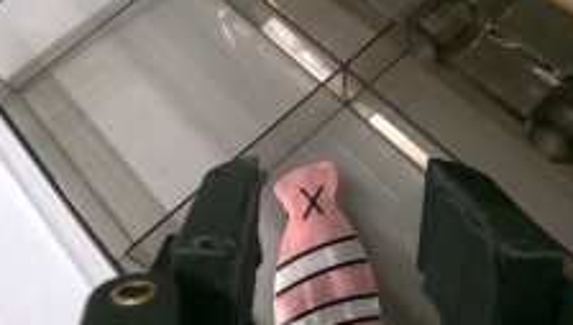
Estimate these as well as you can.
The vector from point (139, 47) to the pink fish-shaped hair clip @ (318, 305) has a length of 4 inches.
Relative to the camera, point (108, 80) sits at a depth of 6 inches.
The depth of the pink fish-shaped hair clip @ (318, 305) is 4 inches.
In camera coordinates, point (566, 60) has a depth of 3 inches.
For point (157, 118) versus point (336, 259), closer to the camera is point (336, 259).
The distance from the camera to point (139, 47) comes out to 6 inches.
The distance between the lens and point (113, 172) is 6 inches.
